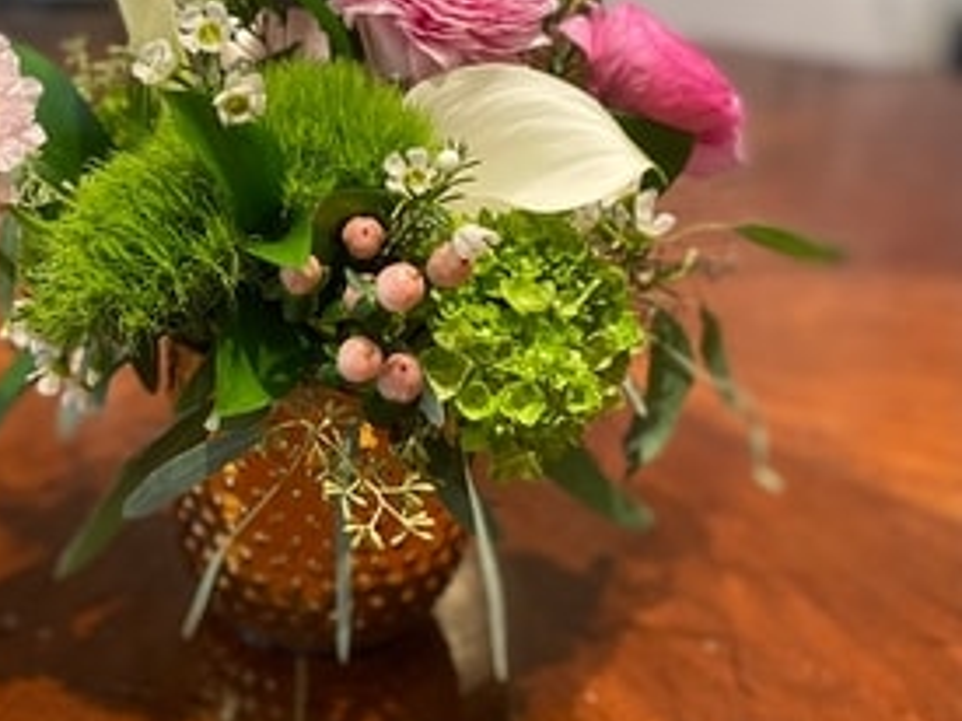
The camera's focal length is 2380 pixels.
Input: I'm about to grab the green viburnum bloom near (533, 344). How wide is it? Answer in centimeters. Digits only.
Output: 7.2
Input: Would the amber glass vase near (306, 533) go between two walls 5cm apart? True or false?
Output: false
